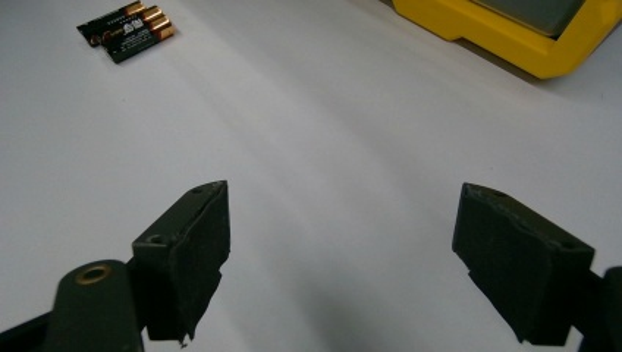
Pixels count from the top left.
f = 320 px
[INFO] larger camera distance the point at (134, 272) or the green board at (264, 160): Not in this picture.
[INFO] the point at (248, 156) depth: 179 millimetres.
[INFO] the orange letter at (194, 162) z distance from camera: Can't see any orange letter.
[INFO] batteries position in the image: (126, 30)
